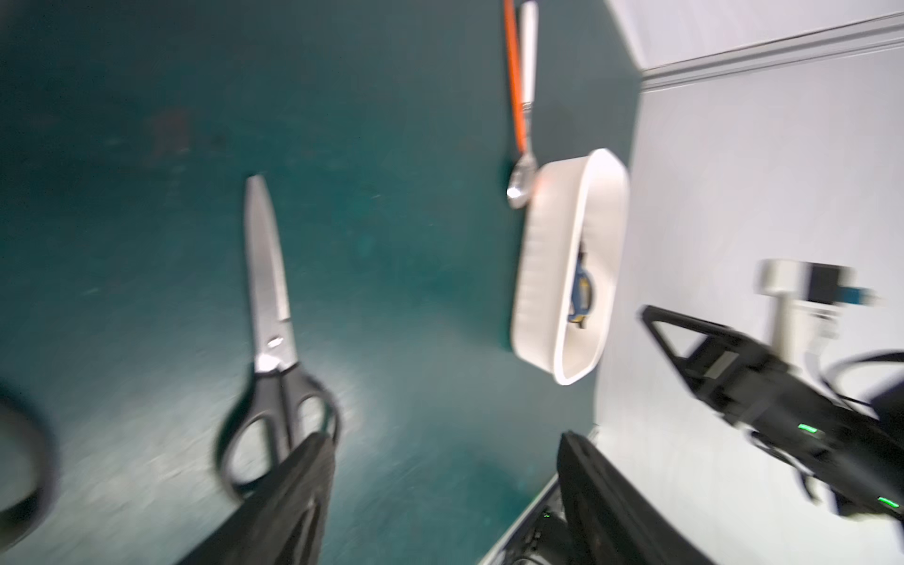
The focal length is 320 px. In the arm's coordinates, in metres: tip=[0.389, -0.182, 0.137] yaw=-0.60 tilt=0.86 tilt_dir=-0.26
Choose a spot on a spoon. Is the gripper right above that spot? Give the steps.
Spoon: at (519, 191)
Where the gripper would land: (286, 338)
Error right in the picture ≈ 0.240 m
Error up in the picture ≈ 0.079 m
Picture right, in the arm's axes = (cos(yaw), sin(yaw)) = (cos(-0.60), sin(-0.60)) = (0.825, -0.565)
Picture up, in the arm's axes = (-sin(yaw), cos(yaw)) = (0.565, 0.825)
Move = error right · picture right + error up · picture up = 0.240 · (0.825, -0.565) + 0.079 · (0.565, 0.825) = (0.243, -0.070) m
Target = tip + move = (0.389, -0.182) + (0.243, -0.070) = (0.632, -0.252) m
Distance to move = √(0.243² + (-0.070)²) = 0.253 m
Lined up (within 0.02 m)? 0.253 ≥ 0.02, so no
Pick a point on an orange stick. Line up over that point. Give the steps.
Orange stick: at (519, 134)
Where the gripper would land: (286, 338)
Error right in the picture ≈ 0.238 m
Error up in the picture ≈ 0.131 m
Picture right, in the arm's axes = (cos(yaw), sin(yaw)) = (cos(-0.60), sin(-0.60)) = (0.825, -0.565)
Picture up, in the arm's axes = (-sin(yaw), cos(yaw)) = (0.565, 0.825)
Move = error right · picture right + error up · picture up = 0.238 · (0.825, -0.565) + 0.131 · (0.565, 0.825) = (0.270, -0.026) m
Target = tip + move = (0.389, -0.182) + (0.270, -0.026) = (0.659, -0.208) m
Distance to move = √(0.270² + (-0.026)²) = 0.271 m
Lined up before the move (within 0.02 m)? 0.271 ≥ 0.02, so no
